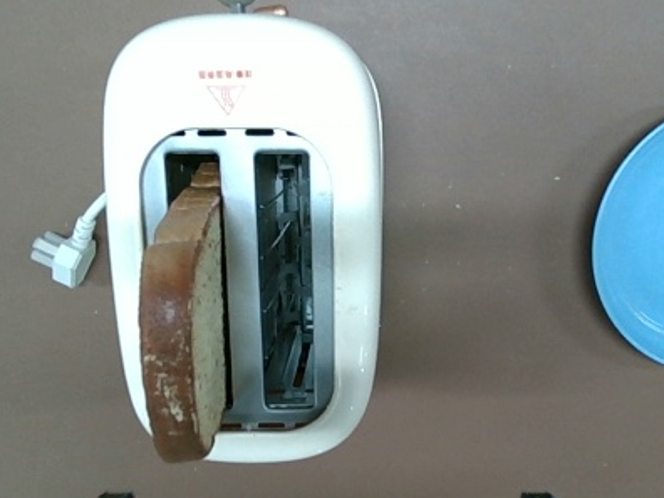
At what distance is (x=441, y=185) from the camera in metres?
0.461

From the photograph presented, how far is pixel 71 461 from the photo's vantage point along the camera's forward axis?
524 millimetres

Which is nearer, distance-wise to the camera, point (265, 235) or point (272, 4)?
point (265, 235)

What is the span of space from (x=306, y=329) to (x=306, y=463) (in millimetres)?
222

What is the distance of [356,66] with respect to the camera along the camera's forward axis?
0.987 ft

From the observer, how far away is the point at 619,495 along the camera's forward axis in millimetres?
506

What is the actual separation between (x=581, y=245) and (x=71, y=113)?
14.76 inches

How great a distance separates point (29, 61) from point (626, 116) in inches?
16.34

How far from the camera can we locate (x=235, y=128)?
302mm

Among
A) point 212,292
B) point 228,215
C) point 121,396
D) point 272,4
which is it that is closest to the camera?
point 212,292

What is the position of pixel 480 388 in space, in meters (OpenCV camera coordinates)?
(0.115, 0.107, 0.493)

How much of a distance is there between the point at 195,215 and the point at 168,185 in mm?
43

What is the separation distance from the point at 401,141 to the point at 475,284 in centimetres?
11.8

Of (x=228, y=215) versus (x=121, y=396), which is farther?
(x=121, y=396)

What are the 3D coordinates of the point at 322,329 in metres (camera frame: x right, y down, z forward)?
(-0.004, 0.040, 0.323)

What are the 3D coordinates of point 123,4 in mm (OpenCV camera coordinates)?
(-140, -164, 447)

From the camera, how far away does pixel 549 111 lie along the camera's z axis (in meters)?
0.446

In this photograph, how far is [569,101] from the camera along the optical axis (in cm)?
44.4

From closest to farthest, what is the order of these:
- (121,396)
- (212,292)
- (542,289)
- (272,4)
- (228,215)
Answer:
1. (212,292)
2. (228,215)
3. (272,4)
4. (542,289)
5. (121,396)

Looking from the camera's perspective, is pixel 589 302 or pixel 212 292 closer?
pixel 212 292

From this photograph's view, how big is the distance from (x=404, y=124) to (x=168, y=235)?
0.236 meters

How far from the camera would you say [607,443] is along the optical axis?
1.632ft

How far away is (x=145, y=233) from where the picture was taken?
1.027 feet
